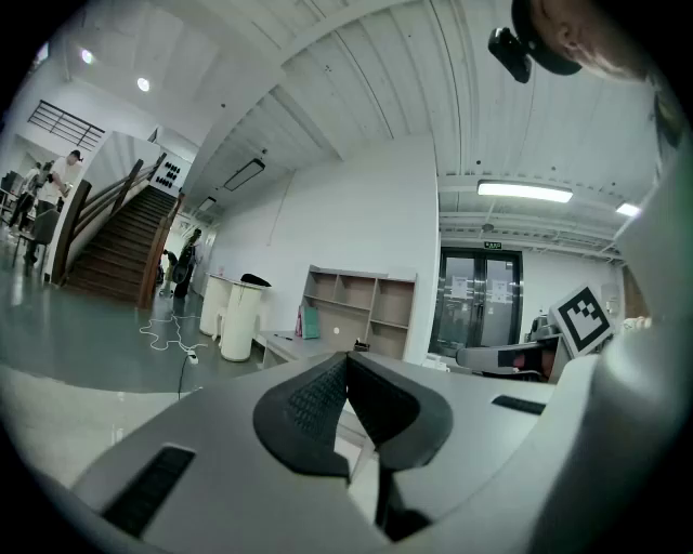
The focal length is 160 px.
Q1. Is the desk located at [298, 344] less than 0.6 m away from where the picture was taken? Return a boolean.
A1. false

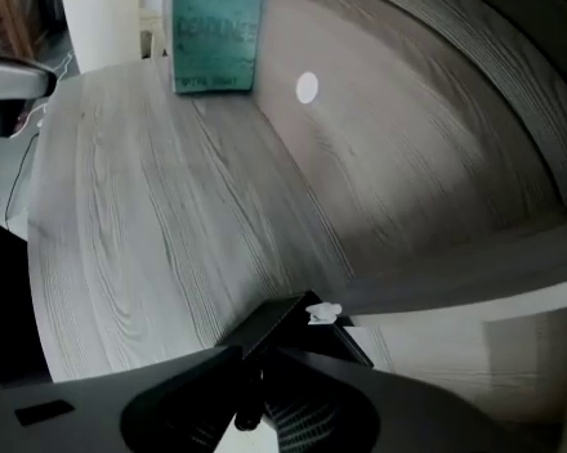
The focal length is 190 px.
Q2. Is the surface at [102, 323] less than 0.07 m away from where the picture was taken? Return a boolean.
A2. false

